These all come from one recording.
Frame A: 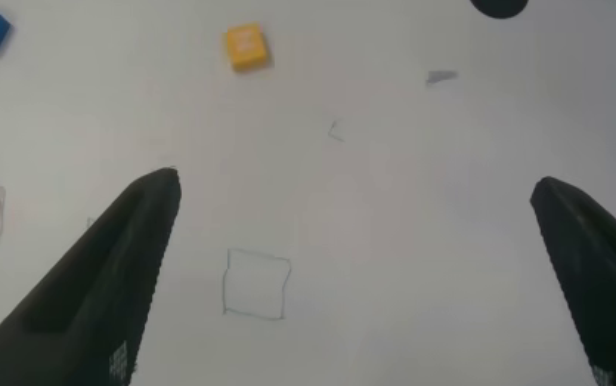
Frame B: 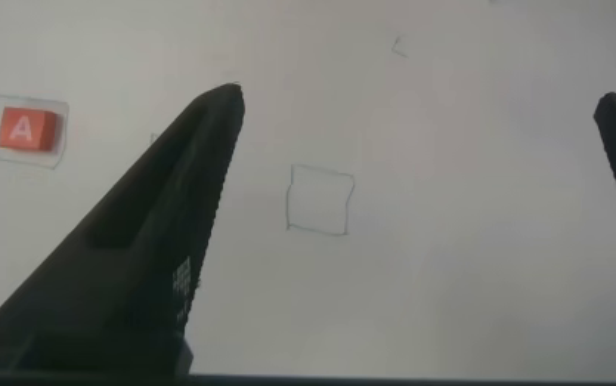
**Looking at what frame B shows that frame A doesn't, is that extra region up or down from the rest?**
down

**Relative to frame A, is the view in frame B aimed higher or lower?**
lower

